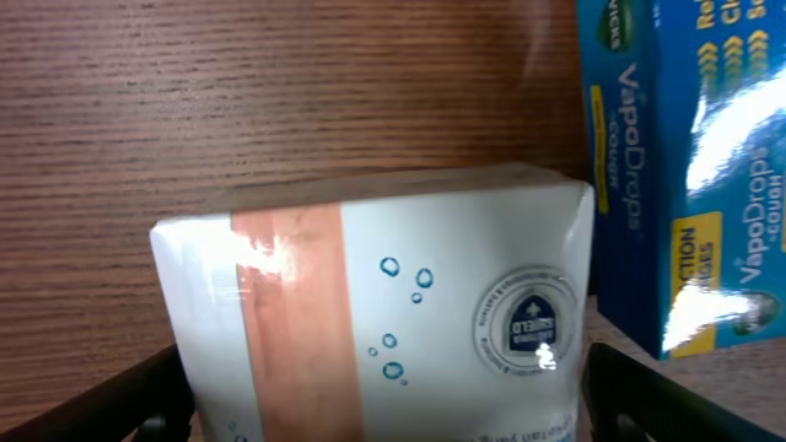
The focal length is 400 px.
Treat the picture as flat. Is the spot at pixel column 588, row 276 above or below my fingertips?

above

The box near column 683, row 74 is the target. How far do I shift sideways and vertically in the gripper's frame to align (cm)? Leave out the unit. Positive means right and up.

[5.6, 6.4]

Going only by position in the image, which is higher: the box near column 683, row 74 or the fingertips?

the box near column 683, row 74

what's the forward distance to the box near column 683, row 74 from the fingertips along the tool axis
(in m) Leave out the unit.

0.009

